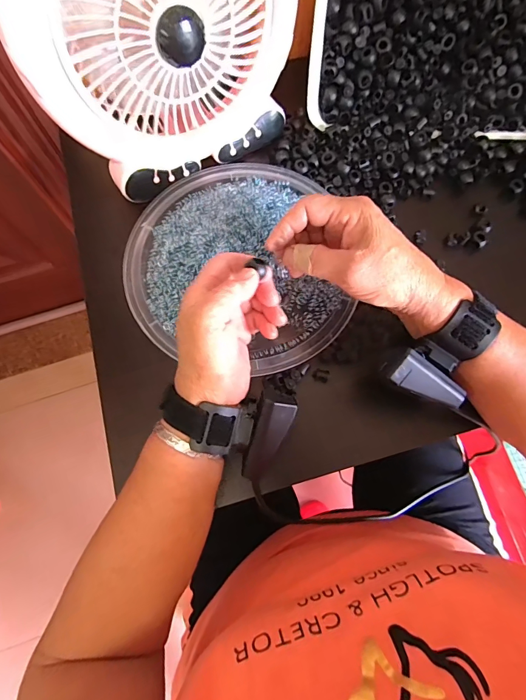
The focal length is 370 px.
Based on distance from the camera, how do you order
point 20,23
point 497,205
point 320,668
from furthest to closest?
point 497,205, point 20,23, point 320,668

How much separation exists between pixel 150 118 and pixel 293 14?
0.17 m

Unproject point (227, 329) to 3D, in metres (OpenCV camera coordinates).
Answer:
(-0.025, -0.015, 0.257)

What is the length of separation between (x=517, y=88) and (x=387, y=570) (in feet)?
1.60

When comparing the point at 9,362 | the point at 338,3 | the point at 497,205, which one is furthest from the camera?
the point at 9,362

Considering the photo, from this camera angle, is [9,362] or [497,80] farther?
[9,362]

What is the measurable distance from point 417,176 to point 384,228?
0.21m

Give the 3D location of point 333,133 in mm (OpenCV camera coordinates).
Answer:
(80, -245, 415)

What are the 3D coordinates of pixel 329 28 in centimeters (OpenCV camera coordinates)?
(6.9, -33.4, 38.2)

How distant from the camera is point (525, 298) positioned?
1.317 feet

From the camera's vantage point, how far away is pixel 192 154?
1.296 ft

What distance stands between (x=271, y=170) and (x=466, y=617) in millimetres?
422

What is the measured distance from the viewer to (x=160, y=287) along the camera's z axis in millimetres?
362

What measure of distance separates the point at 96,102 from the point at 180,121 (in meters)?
0.08

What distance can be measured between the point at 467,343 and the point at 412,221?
0.19 m

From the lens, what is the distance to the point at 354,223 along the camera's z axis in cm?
26.4

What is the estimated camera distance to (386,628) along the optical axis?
0.22 metres

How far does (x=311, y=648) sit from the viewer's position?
216mm

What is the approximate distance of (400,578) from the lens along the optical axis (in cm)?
24.4

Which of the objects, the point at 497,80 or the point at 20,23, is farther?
the point at 497,80

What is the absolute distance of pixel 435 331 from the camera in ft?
0.93

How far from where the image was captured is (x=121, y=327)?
0.40m

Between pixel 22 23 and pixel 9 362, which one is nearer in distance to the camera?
pixel 22 23
